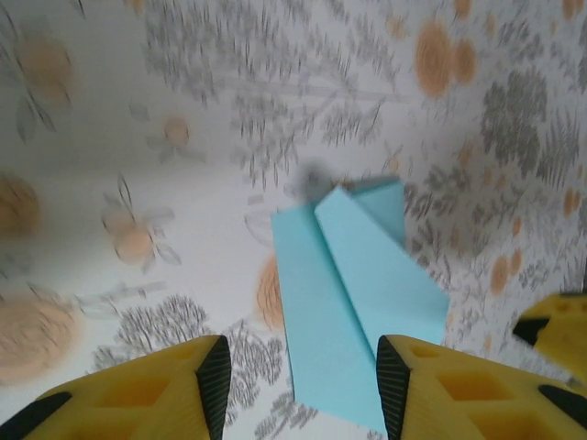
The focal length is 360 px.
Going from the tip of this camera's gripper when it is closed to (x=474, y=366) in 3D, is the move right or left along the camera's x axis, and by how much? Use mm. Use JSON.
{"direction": "right", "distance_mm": 34}

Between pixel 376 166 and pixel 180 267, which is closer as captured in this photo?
pixel 180 267

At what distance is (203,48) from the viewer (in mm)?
133

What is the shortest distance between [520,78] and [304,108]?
265mm

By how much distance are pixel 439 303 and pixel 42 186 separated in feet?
0.657

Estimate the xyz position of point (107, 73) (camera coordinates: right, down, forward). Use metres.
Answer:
(-0.061, -0.047, 0.114)

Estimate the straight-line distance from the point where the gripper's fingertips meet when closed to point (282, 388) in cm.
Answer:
9.9

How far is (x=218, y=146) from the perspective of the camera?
142 millimetres

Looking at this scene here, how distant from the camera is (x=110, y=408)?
0.192ft

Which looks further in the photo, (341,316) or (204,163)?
(341,316)

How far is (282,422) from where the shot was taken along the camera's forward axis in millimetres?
182

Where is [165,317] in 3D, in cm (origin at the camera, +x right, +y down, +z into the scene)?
(-5.0, 3.7, 13.6)

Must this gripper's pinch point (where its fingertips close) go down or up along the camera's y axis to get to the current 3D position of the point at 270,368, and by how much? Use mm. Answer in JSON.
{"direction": "down", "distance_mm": 37}

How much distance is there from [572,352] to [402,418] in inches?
7.80

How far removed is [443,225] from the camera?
10.33 inches

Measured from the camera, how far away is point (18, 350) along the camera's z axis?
0.353 feet

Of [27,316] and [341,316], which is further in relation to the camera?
[341,316]

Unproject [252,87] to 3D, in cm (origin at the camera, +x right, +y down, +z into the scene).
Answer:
(-1.8, -5.5, 14.8)

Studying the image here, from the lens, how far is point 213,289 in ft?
0.484

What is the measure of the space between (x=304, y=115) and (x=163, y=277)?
0.095 metres

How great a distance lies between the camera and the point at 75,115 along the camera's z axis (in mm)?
110

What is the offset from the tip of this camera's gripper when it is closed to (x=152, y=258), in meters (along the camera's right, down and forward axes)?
(-0.054, -0.021, 0.037)

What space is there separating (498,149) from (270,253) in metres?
0.250

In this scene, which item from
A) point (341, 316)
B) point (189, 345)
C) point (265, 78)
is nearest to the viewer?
point (189, 345)

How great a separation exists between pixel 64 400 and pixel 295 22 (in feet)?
0.522

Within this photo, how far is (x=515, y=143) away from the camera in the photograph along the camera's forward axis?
0.330m

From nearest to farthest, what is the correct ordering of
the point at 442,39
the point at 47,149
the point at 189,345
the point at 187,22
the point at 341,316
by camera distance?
the point at 189,345 → the point at 47,149 → the point at 187,22 → the point at 341,316 → the point at 442,39
